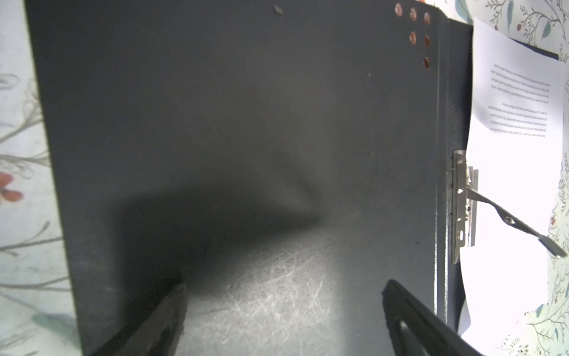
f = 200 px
Does pixel [185, 120] or pixel [466, 132] sit farther from the camera?
Pixel [466, 132]
What depth does the camera see pixel [247, 67] at?
~11.0 cm
From this vantage point, how far off is pixel [238, 85]?
~10.9 cm
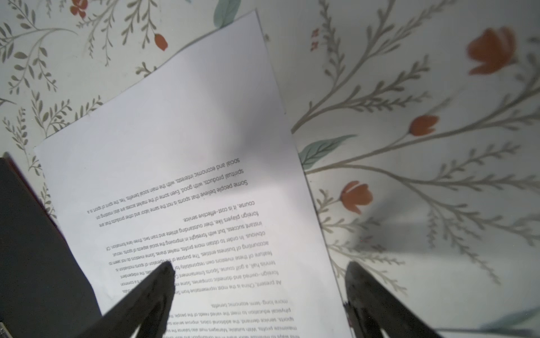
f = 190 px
Does pixel [460, 217] or pixel [249, 293] sit farther from the camera?
Pixel [249, 293]
What depth does the camera see pixel [223, 45] at?
~10.1 cm
From this vantage point, how far off is pixel [200, 270]?
~13.5 cm
